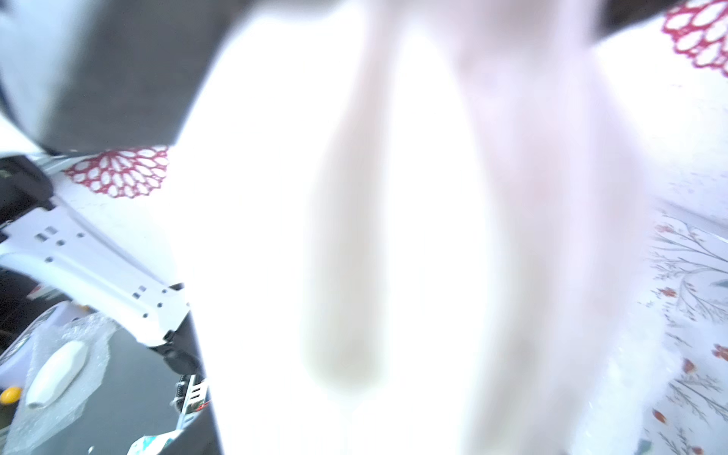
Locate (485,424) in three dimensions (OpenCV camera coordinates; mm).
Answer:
(31, 47, 63)

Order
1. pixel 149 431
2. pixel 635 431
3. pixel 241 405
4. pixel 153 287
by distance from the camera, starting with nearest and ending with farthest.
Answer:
pixel 241 405, pixel 635 431, pixel 153 287, pixel 149 431

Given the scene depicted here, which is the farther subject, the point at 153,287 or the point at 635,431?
the point at 153,287

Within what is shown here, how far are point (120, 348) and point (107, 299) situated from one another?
0.45 m

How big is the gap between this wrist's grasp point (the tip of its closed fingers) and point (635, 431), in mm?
343

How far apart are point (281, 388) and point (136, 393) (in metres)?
0.64

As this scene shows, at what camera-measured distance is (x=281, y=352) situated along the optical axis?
0.10 m

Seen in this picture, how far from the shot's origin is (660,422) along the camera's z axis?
0.822 ft

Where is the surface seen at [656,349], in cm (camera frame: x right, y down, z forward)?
(33.6, 13.4, 28.8)

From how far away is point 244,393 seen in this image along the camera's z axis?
0.07 m

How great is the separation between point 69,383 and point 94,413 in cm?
14.0

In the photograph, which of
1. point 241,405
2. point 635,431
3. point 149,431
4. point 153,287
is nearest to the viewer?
point 241,405

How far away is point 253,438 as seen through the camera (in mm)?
81

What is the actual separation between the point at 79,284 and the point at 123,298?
4.3 cm

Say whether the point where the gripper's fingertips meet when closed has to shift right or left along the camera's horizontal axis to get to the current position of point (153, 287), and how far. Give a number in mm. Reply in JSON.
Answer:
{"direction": "left", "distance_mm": 278}

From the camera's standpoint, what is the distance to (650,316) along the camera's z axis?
31.3cm

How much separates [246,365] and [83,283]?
1.074 feet

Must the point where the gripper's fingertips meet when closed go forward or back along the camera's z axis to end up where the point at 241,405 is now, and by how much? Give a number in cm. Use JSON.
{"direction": "back", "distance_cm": 2.7}

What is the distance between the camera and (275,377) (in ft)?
0.29

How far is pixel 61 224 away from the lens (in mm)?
288

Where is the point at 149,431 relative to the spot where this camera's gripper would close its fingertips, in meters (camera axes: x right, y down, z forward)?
(-0.360, 0.281, 0.337)

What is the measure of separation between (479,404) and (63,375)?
2.895 ft

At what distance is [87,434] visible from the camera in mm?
471

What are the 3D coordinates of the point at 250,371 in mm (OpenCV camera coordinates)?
(-48, 61, 111)

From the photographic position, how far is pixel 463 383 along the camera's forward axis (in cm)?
7.7
